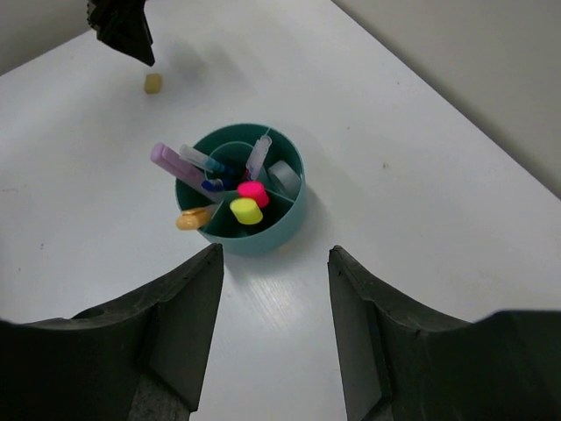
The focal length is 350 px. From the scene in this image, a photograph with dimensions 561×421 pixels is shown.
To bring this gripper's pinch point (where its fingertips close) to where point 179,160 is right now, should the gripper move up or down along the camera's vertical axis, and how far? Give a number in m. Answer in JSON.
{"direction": "up", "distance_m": 0.071}

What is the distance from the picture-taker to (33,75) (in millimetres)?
635

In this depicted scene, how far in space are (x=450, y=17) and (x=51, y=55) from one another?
69.8 cm

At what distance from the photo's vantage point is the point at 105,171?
1.734ft

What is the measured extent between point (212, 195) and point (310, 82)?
277 mm

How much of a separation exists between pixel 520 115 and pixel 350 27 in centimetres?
31.7

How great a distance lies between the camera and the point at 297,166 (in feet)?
1.339

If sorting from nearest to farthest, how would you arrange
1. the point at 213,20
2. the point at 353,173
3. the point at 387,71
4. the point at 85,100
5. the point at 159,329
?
the point at 159,329 → the point at 353,173 → the point at 387,71 → the point at 85,100 → the point at 213,20

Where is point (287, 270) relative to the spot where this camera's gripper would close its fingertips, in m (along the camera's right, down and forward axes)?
(0.005, 0.060, 0.287)

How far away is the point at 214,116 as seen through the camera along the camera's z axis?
54.8cm

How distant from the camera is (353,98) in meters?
0.533

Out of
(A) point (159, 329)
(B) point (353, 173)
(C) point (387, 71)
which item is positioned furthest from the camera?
(C) point (387, 71)

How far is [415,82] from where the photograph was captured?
1.744 feet

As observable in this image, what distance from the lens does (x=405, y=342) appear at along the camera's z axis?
0.052m

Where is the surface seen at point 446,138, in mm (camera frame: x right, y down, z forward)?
(225, -99, 487)

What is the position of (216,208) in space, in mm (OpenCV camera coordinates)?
(-82, 0, 392)

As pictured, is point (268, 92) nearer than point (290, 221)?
No

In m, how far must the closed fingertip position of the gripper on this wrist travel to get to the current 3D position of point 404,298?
0.070

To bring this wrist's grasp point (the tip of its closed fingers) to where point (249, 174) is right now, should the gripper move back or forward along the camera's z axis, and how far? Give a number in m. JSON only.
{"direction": "forward", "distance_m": 0.204}

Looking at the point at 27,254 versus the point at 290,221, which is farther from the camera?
the point at 27,254

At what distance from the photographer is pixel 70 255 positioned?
47.7 centimetres

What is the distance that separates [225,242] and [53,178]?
0.350 metres

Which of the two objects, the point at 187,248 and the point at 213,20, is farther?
the point at 213,20

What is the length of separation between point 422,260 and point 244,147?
0.254 meters

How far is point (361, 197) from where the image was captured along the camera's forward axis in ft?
1.524

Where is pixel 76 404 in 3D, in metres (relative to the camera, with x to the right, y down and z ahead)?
(-0.034, 0.031, 0.054)

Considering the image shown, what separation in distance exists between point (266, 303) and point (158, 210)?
0.207m
